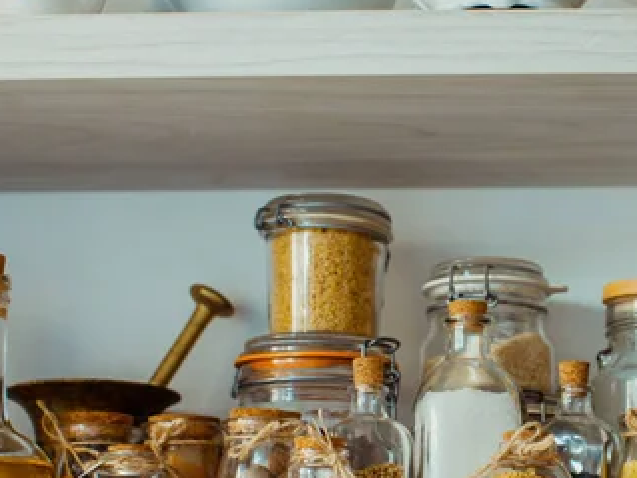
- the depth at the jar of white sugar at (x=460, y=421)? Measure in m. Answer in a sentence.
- Along the camera's viewing axis, the jar of white sugar at (x=460, y=421) is 1.77 metres out.
